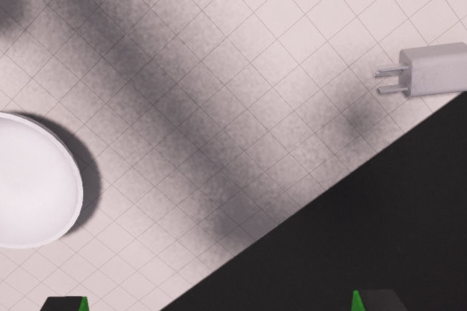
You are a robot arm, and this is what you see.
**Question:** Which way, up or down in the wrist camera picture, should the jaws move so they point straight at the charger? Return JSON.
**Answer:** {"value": "up"}

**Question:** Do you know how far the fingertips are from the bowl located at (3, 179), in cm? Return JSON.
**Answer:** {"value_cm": 26.1}

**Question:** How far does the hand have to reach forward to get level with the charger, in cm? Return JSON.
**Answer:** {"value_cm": 17.7}

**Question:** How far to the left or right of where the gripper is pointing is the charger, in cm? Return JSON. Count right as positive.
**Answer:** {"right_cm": 11.9}

